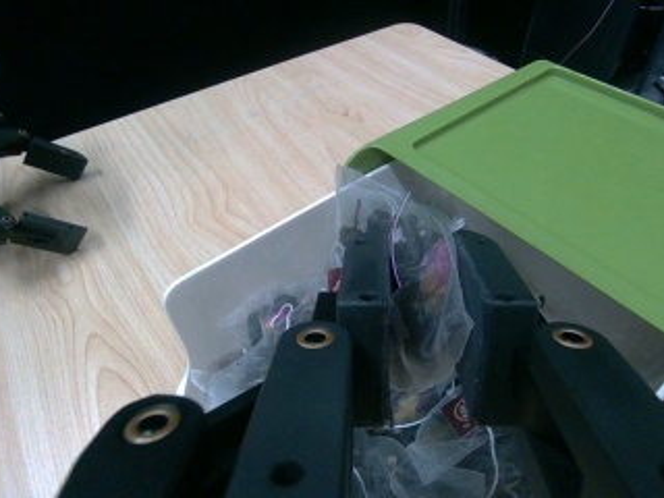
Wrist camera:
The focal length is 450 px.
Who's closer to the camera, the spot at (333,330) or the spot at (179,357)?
the spot at (333,330)
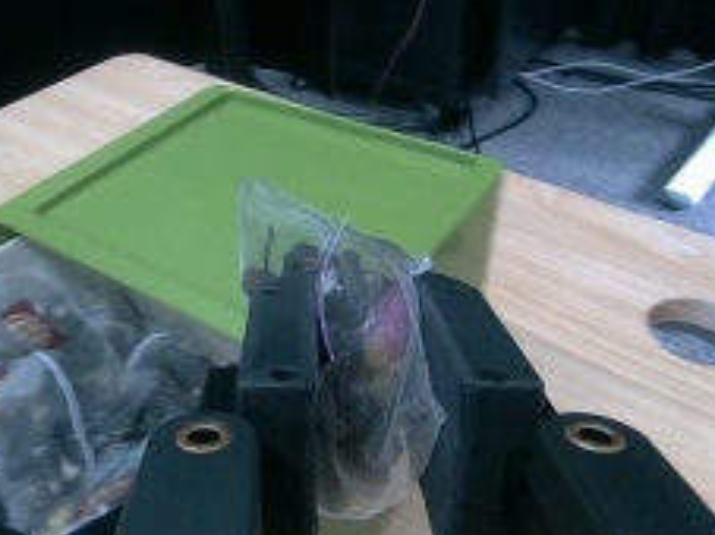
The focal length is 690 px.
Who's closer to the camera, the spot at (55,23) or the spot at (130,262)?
the spot at (130,262)
